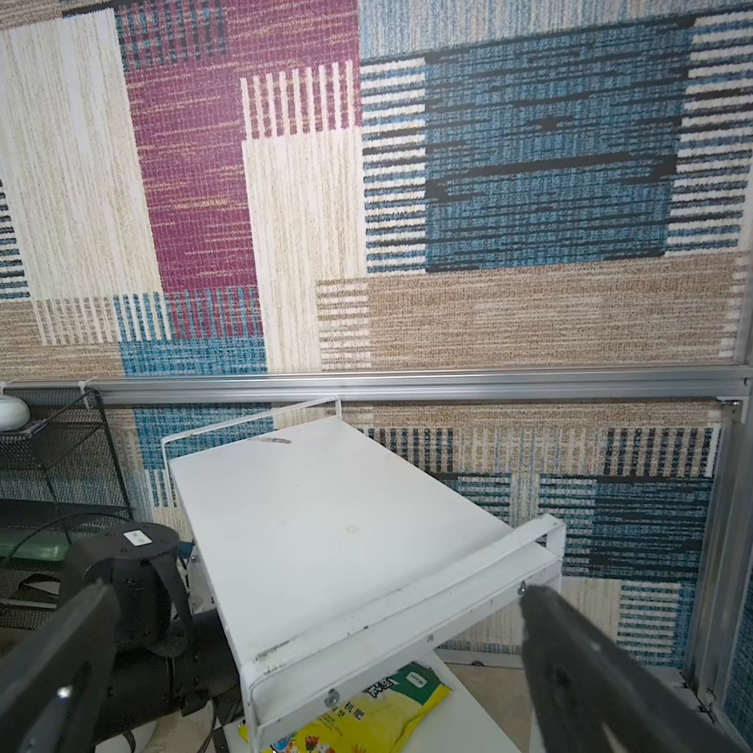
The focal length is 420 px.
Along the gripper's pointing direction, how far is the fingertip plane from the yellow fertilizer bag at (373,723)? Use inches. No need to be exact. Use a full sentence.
Projected onto the approach axis, the distance from the fingertips to the yellow fertilizer bag at (373,723) comes to 5 inches.
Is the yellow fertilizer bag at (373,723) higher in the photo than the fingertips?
No.
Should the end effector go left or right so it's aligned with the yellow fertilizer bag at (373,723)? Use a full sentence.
Relative to the gripper, the yellow fertilizer bag at (373,723) is on the right.
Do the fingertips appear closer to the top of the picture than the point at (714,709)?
Yes.
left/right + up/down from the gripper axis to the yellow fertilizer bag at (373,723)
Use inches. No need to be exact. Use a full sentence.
The in-plane displacement from the gripper axis to the yellow fertilizer bag at (373,723) amounts to 2 inches to the right and 12 inches down.
